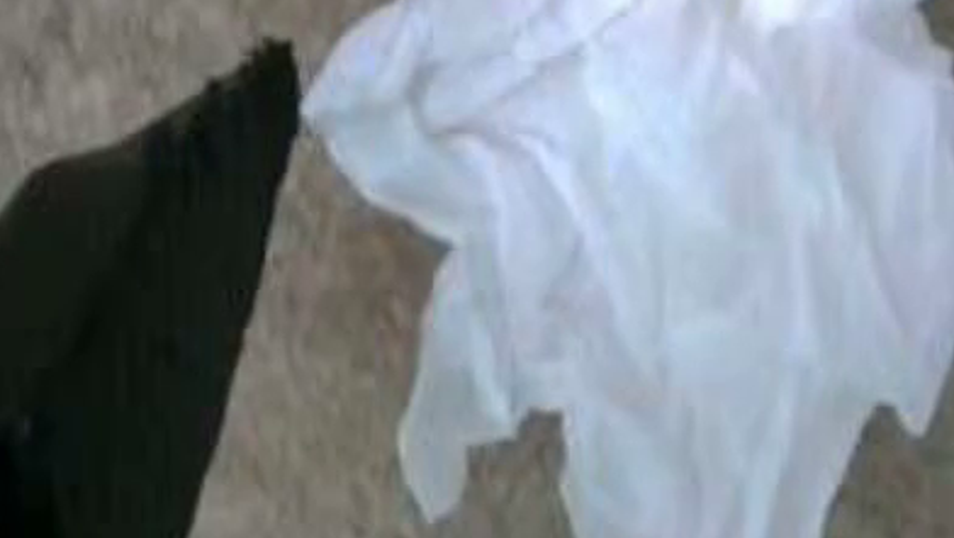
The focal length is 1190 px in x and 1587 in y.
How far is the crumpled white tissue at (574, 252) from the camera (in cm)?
13.2
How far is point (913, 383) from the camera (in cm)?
12.4
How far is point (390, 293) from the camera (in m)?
0.148
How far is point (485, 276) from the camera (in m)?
0.137
